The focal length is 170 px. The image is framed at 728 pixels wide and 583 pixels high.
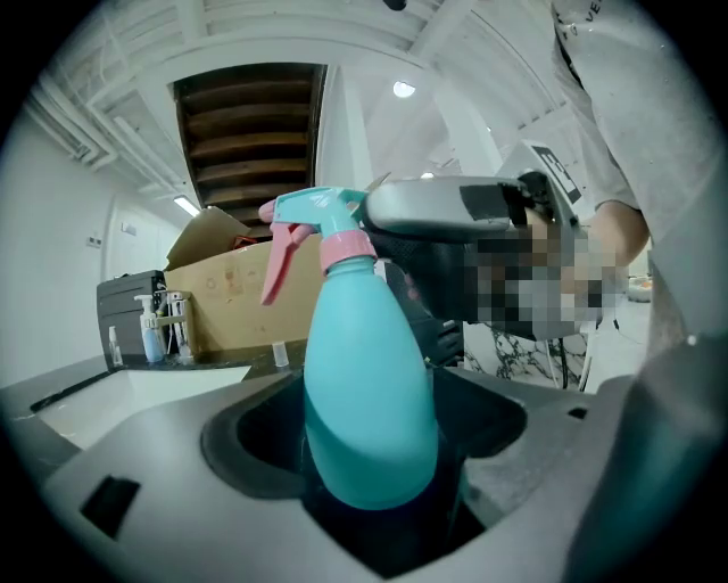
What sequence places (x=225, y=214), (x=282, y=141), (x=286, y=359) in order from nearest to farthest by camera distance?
(x=286, y=359) < (x=225, y=214) < (x=282, y=141)

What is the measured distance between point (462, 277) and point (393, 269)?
0.858m

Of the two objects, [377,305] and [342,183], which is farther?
[342,183]

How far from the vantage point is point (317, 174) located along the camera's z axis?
1.789 metres

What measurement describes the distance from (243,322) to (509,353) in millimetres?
815

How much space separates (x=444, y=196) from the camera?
7.2 centimetres

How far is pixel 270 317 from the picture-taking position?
1.330 feet

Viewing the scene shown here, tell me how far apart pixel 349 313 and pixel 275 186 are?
2.099 metres

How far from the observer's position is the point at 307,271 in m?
0.421

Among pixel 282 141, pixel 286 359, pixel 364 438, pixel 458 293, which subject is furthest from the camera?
pixel 282 141

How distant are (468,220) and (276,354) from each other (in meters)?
0.332

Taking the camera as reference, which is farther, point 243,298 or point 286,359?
point 243,298

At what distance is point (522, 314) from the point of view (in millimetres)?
92

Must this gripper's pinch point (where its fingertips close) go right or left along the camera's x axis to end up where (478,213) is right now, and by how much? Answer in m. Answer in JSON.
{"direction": "right", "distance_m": 0.047}

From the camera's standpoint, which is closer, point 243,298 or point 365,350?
point 365,350

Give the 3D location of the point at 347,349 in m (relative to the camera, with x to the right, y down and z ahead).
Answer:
(-0.008, 0.024, 0.068)

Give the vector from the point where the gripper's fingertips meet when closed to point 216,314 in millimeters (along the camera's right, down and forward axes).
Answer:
(-398, 13, 253)

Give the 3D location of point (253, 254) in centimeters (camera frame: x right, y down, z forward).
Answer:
(-27.8, -8.7, 37.4)

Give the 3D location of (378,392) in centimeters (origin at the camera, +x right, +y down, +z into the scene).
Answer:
(0.5, 4.1, 6.2)

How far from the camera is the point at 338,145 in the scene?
94.8cm

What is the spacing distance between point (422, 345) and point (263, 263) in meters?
0.860

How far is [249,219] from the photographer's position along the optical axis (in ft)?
5.482

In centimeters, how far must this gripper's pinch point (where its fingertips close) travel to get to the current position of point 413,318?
85.9

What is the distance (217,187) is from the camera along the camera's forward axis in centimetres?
131.6

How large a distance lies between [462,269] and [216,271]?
50.7cm

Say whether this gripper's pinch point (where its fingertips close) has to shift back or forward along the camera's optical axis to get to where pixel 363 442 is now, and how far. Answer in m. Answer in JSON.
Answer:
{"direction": "back", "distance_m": 0.053}

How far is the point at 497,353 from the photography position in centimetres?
50.4
